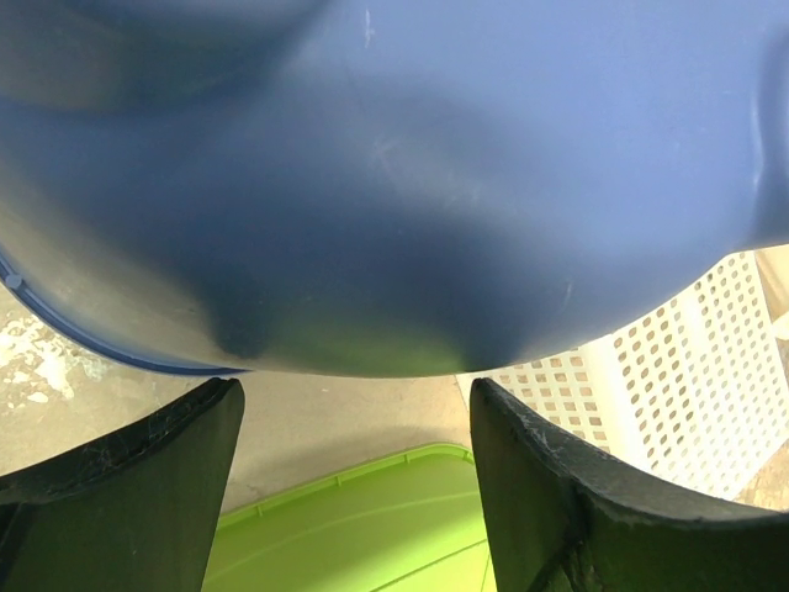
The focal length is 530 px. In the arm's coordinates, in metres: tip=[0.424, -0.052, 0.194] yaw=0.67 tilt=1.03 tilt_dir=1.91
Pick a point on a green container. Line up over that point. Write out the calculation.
Green container: pixel (375, 529)
Spot straight below the gripper: (216, 370)
Error right in the picture ≈ 0.076 m
Error up in the picture ≈ -0.084 m
Picture right, in the arm's axes = (cos(yaw), sin(yaw)) = (cos(0.67), sin(0.67)) = (0.784, 0.621)
Picture up, in the arm's axes = (-sin(yaw), cos(yaw)) = (-0.621, 0.784)
Move = error right × picture right + error up × picture up = 0.076 × (0.784, 0.621) + (-0.084) × (-0.621, 0.784) = (0.112, -0.019) m
Target = tip + move = (0.424, -0.052) + (0.112, -0.019) = (0.536, -0.071) m
Length of the move = √(0.112² + (-0.019)²) = 0.114 m
Lined up before moving (within 0.02 m)? 0.114 ≥ 0.02, so no
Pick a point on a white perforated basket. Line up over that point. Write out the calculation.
White perforated basket: pixel (668, 391)
Spot straight below the gripper: (216, 370)
Error right in the picture ≈ 0.267 m
Error up in the picture ≈ -0.012 m
Picture right, in the arm's axes = (cos(yaw), sin(yaw)) = (cos(0.67), sin(0.67)) = (0.784, 0.621)
Picture up, in the arm's axes = (-sin(yaw), cos(yaw)) = (-0.621, 0.784)
Move = error right × picture right + error up × picture up = 0.267 × (0.784, 0.621) + (-0.012) × (-0.621, 0.784) = (0.217, 0.156) m
Target = tip + move = (0.424, -0.052) + (0.217, 0.156) = (0.641, 0.104) m
Length of the move = √(0.217² + 0.156²) = 0.267 m
Lined up before moving (within 0.02 m)? 0.267 ≥ 0.02, so no
